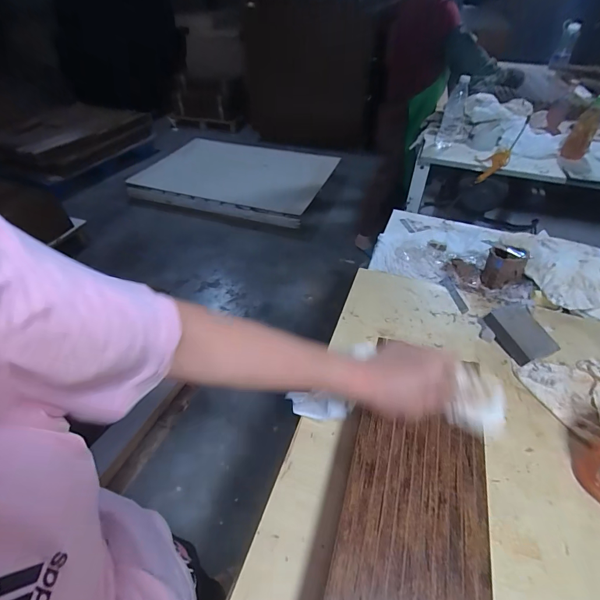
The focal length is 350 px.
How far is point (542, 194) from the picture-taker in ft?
3.741

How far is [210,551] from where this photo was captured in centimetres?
105.4

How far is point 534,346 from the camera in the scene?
1.821ft

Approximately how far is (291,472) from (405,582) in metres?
0.176

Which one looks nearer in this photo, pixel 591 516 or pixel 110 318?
pixel 110 318

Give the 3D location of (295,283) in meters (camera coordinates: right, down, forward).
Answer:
(-0.030, -0.101, 2.200)

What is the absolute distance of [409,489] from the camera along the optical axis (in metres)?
0.349

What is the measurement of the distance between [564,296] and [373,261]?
1.175 feet

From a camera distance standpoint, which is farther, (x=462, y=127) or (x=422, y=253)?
(x=462, y=127)

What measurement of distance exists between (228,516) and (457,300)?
100.6cm

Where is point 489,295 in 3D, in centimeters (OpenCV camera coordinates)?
(37.2, -0.8, 67.8)

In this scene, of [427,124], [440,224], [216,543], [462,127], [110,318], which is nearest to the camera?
[110,318]

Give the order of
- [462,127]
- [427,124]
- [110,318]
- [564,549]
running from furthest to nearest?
[427,124] → [462,127] → [564,549] → [110,318]

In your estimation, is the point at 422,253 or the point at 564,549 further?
the point at 422,253

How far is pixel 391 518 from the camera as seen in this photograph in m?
0.331

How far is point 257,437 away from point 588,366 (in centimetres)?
105.1

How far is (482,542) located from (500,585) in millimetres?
93

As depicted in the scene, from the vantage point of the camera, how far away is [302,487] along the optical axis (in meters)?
0.427

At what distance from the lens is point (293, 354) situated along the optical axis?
0.363 metres

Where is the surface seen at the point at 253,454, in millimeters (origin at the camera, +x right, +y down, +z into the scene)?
(-172, 564, 1259)

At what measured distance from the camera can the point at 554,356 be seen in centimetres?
56.9

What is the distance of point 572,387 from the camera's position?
1.720 feet

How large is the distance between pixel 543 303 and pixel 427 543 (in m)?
0.529
